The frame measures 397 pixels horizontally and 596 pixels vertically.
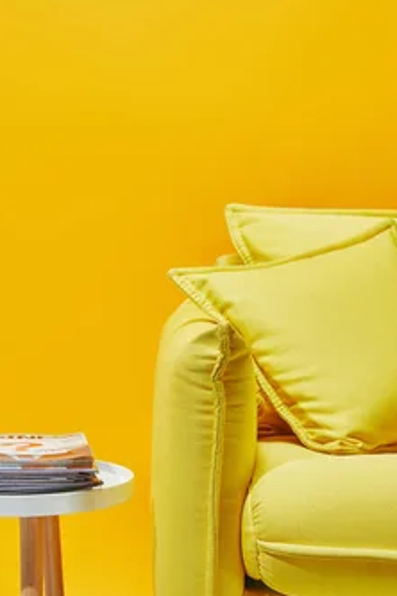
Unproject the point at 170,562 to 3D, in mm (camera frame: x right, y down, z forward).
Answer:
(-43, 413, 2064)

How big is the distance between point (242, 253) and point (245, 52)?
1.85ft

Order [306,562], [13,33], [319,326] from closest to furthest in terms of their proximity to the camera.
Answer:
[306,562] → [319,326] → [13,33]

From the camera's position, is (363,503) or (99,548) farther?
(99,548)

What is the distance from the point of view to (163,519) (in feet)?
6.90

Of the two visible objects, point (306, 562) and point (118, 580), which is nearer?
point (306, 562)

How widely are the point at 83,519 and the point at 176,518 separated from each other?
0.97m

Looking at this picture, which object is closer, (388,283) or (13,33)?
(388,283)

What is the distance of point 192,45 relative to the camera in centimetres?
298

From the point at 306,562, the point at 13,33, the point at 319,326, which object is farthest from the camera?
the point at 13,33

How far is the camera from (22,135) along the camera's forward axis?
2957 millimetres

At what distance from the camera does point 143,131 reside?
9.77 ft

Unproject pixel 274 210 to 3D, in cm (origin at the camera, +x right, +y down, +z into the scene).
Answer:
(16, -18, 275)

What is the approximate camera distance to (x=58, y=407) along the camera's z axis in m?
2.96

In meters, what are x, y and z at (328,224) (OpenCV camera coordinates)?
(0.26, -0.15, 2.66)

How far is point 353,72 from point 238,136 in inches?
11.6

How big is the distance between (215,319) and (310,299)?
0.27 m

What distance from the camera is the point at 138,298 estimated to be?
9.79 ft

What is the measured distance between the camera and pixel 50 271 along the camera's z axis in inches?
117

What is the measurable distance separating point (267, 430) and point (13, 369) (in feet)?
2.26

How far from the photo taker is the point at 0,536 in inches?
116

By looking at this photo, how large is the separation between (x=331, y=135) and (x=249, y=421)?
112cm

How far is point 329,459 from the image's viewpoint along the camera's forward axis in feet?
6.90
